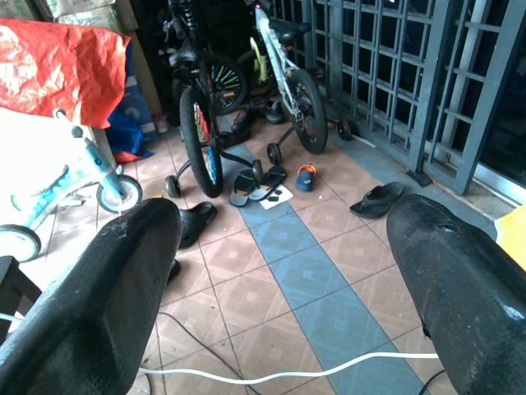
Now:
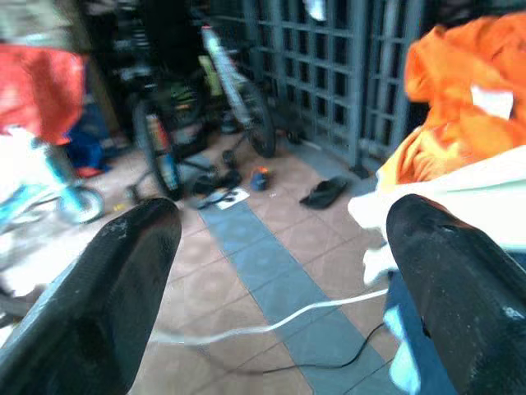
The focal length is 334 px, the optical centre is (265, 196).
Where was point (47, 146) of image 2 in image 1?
[88, 132]
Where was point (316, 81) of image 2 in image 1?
[378, 71]
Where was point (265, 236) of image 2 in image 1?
[310, 245]
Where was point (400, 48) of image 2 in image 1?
[495, 38]
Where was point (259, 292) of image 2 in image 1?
[302, 311]
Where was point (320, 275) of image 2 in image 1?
[371, 297]
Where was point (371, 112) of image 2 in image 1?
[441, 111]
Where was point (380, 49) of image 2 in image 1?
[464, 38]
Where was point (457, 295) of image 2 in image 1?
on the gripper
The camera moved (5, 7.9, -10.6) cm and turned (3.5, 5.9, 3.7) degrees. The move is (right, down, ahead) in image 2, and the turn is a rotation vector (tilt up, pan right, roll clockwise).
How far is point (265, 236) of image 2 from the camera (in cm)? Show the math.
Match in image 1: (310, 245)
Lens distortion: small
With the camera's turn undone = (310, 245) rotated by (-3.5, -5.9, -3.7) degrees = (279, 264)
Parallax in y = 264 − 236 = 28 px
Pixels from centre = 264 − 196 = 68 px
Depth = (focal length × move down − pixels from centre × move ahead) / parallax = (334 × 7.9 − 68 × (-10.6)) / 28 = (2638.6 − (-720.8)) / 28 = 3359.4 / 28 = 120.0 cm
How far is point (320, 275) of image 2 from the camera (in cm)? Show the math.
Match in image 1: (371, 297)
Lens distortion: small
With the camera's turn undone = (371, 297) rotated by (-3.5, -5.9, -3.7) degrees = (343, 311)
Parallax in y = 311 − 275 = 36 px
Pixels from centre = 311 − 196 = 115 px
Depth = (focal length × move down − pixels from centre × move ahead) / parallax = (334 × 7.9 − 115 × (-10.6)) / 36 = (2638.6 − (-1219)) / 36 = 3857.6 / 36 = 107.2 cm
